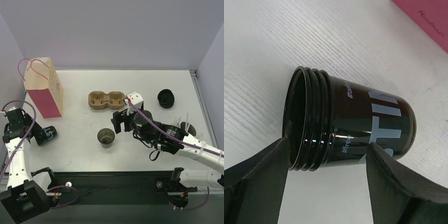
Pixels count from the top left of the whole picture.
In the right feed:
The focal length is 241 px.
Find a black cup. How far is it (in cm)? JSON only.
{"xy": [354, 121], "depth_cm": 18.1}
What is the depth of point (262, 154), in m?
0.115
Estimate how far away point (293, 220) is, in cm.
28.0
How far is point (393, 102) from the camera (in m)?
0.211
